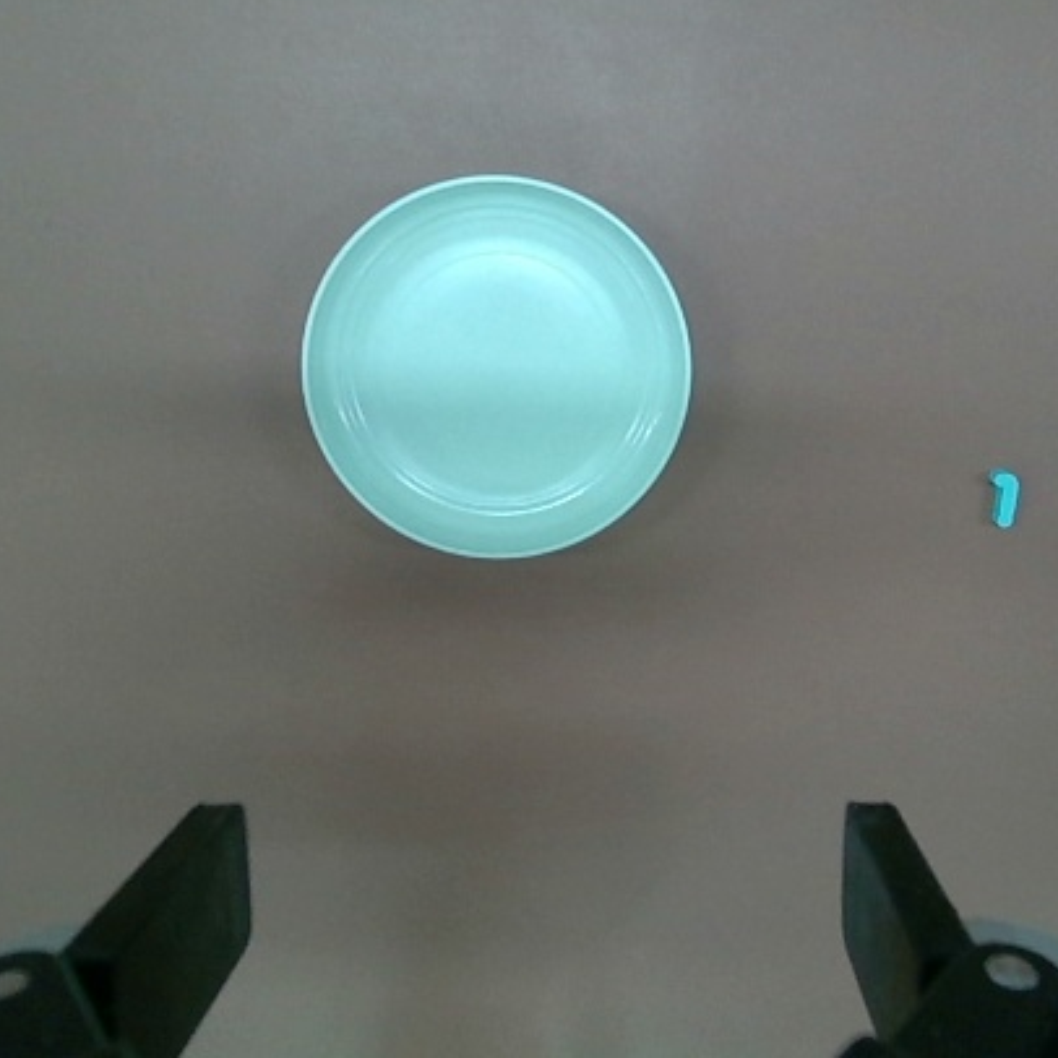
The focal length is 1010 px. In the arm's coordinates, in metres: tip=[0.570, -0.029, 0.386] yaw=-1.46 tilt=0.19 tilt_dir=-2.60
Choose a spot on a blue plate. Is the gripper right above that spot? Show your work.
Blue plate: at (496, 347)
Spot straight below the gripper: (534, 376)
Error right in the image ≈ -0.019 m
Error up in the image ≈ 0.015 m
Image right, in the arm's axes = (cos(yaw), sin(yaw)) = (cos(-1.46), sin(-1.46)) = (0.111, -0.994)
Image up, in the arm's axes = (-sin(yaw), cos(yaw)) = (0.994, 0.111)
Move = error right · image right + error up · image up = -0.019 · (0.111, -0.994) + 0.015 · (0.994, 0.111) = (0.013, 0.021) m
New position = tip + move = (0.570, -0.029) + (0.013, 0.021) = (0.583, -0.008) m
Length of the move = √(0.013² + 0.021²) = 0.025 m
Lined up (within 0.02 m)? 0.025 ≥ 0.02, so no
